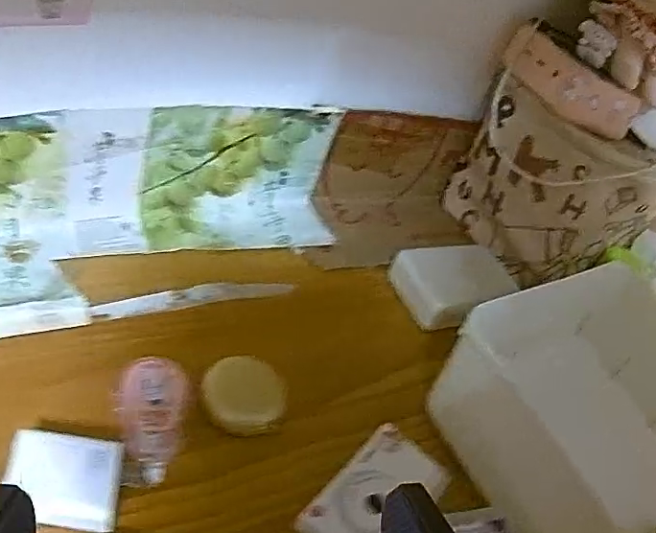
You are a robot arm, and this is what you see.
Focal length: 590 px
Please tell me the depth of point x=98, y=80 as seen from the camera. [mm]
351 mm or so.
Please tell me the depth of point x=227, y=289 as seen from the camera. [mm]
424 mm or so.
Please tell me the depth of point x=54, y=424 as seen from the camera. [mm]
299 mm or so.
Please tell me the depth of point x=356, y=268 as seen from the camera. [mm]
488 mm or so.
